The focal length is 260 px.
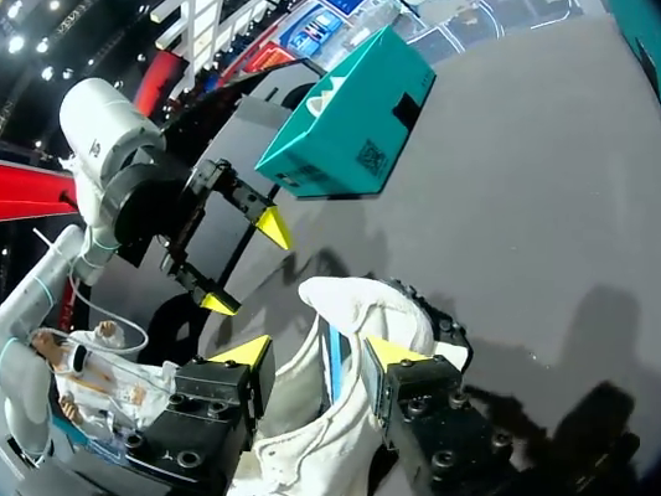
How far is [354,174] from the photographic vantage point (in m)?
0.369

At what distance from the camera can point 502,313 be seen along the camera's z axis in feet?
0.534

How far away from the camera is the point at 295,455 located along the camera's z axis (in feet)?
0.360

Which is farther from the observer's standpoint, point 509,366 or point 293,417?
point 293,417

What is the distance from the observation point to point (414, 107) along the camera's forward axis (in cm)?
39.0

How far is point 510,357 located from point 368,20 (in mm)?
6915

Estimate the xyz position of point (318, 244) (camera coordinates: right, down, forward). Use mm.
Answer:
(-22, -6, 465)

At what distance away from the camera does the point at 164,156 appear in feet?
0.711

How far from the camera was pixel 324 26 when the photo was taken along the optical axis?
15.841ft

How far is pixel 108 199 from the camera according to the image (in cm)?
15.1

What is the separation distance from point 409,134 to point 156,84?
644.2 cm

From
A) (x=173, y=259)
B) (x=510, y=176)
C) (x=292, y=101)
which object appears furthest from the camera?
(x=292, y=101)

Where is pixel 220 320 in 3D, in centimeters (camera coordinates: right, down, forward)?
(-34.3, 22.9, 75.2)

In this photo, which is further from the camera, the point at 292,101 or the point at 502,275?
the point at 292,101

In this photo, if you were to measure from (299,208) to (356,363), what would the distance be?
54.5 cm

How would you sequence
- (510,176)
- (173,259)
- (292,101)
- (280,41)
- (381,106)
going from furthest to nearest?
(280,41) > (292,101) > (381,106) > (173,259) > (510,176)

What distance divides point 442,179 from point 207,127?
2.590m

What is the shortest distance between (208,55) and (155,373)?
6.895 metres

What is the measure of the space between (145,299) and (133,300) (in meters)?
0.144

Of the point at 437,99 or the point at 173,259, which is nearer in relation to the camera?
the point at 173,259

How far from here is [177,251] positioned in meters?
0.245

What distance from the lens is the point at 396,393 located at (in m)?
0.074

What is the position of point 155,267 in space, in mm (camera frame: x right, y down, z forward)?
(-1686, 193, 2141)
